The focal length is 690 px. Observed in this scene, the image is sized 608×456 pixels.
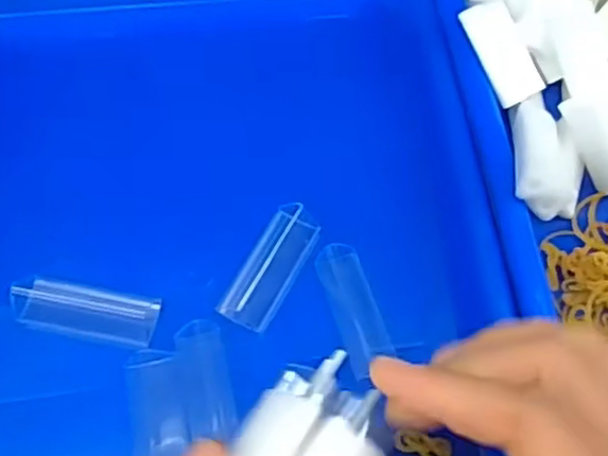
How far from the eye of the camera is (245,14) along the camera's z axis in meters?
0.35

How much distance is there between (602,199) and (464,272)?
7.8 centimetres

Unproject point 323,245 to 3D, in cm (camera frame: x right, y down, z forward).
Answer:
(0.9, 0.8, 30.1)

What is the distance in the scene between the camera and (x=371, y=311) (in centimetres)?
28.7

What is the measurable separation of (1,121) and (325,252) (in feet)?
0.52

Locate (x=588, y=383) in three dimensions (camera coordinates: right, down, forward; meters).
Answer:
(0.078, 0.042, 0.182)

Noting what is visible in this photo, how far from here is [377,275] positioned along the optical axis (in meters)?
0.29

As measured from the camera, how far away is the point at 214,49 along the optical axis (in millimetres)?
351

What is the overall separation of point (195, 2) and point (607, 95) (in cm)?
20.3

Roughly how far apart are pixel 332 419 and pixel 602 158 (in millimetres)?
182

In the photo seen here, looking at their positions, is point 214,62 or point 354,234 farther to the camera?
point 214,62

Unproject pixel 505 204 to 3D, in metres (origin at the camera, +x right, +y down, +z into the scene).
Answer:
(0.083, -0.010, 0.277)

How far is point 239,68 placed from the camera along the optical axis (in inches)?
13.74

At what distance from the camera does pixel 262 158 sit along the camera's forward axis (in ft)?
1.11

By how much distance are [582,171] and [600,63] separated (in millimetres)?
49

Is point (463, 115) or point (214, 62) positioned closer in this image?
point (463, 115)

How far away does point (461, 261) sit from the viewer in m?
0.28

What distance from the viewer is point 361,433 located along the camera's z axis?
7.40 inches

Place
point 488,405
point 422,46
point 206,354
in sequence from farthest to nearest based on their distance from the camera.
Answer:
point 422,46 > point 206,354 > point 488,405

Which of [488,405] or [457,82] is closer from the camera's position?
[488,405]

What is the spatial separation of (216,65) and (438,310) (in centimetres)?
16.5

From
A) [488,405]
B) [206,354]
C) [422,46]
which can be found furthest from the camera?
[422,46]

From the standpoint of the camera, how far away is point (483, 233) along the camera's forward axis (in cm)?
27.8
